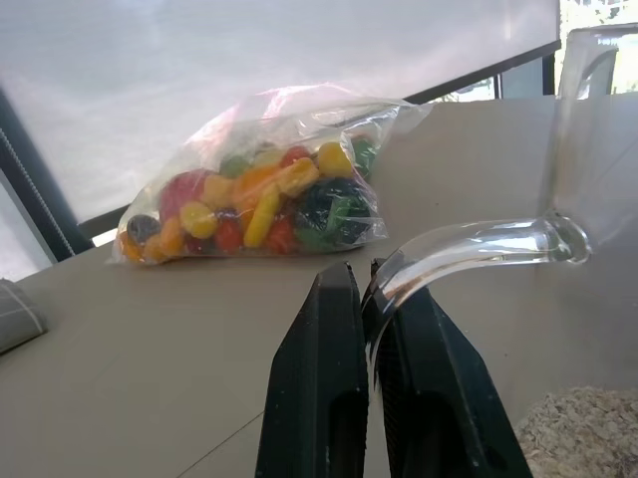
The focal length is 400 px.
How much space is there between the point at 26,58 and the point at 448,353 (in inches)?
27.57

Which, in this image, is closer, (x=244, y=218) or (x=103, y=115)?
(x=244, y=218)

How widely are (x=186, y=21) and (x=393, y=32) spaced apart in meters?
0.47

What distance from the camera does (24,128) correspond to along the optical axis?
56.0 centimetres

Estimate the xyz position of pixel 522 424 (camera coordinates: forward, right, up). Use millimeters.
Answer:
(138, 72, -64)

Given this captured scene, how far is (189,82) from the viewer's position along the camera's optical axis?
2.185 feet

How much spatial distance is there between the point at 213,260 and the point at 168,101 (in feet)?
1.42

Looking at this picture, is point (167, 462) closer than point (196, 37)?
Yes

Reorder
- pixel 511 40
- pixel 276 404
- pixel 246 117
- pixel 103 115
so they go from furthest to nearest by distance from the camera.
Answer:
1. pixel 511 40
2. pixel 103 115
3. pixel 246 117
4. pixel 276 404

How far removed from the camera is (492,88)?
1.18 m

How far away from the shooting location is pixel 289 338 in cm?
7.2

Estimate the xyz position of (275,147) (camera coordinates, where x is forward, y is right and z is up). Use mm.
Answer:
(376, -42, 90)

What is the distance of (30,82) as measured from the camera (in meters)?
0.55

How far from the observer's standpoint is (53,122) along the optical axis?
1.889 ft

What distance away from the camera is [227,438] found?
0.556 feet

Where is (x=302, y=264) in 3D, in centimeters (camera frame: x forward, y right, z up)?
(29.3, -1.3, -1.6)

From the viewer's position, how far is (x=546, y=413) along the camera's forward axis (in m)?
0.14

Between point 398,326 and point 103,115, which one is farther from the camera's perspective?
point 103,115

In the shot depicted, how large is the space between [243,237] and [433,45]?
884mm

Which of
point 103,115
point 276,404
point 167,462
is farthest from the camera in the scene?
point 103,115

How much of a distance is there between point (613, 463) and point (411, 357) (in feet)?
0.35

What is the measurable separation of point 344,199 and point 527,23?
4.062 ft

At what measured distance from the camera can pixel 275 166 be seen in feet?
1.07
